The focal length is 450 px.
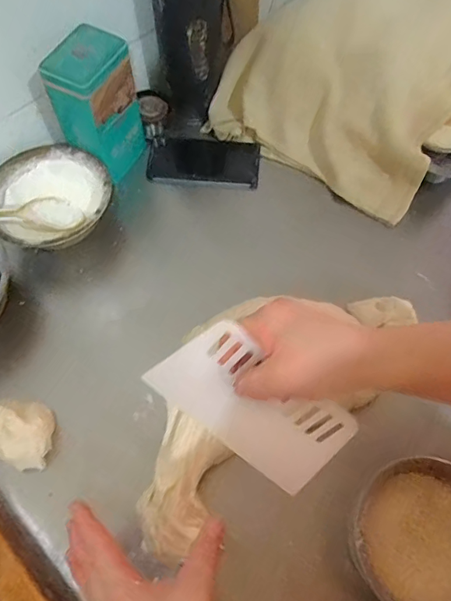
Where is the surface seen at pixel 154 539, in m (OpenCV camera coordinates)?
(-0.068, 0.230, 0.430)

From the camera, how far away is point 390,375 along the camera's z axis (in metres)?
0.32

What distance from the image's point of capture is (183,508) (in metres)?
0.45

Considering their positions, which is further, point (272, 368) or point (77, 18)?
point (77, 18)

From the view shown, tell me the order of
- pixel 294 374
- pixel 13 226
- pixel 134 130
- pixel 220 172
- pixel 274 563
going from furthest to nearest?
pixel 220 172 > pixel 134 130 > pixel 13 226 > pixel 274 563 > pixel 294 374

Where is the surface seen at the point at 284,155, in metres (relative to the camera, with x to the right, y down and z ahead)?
(0.091, -0.224, 0.689)

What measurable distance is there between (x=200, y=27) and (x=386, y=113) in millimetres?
287

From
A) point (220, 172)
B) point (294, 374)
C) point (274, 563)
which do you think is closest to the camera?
point (294, 374)

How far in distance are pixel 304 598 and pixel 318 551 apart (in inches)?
1.99

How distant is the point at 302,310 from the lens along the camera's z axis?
0.35 metres

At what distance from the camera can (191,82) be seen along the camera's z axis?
69.0 centimetres

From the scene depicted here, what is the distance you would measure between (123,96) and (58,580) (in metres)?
0.56

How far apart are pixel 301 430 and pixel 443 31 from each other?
754 mm

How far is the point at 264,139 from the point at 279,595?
1.998ft

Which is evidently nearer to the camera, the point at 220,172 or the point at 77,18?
the point at 77,18

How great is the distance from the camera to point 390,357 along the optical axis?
1.061 ft

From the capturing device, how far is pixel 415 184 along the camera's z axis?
2.095 ft

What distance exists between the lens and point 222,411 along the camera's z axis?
15.55 inches

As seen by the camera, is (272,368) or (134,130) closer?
(272,368)

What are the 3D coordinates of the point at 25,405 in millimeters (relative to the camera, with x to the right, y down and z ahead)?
(-223, 116, 498)

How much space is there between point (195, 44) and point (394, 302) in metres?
0.43

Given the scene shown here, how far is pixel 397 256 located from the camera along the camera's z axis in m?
0.62

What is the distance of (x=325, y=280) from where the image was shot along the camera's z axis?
1.999 ft
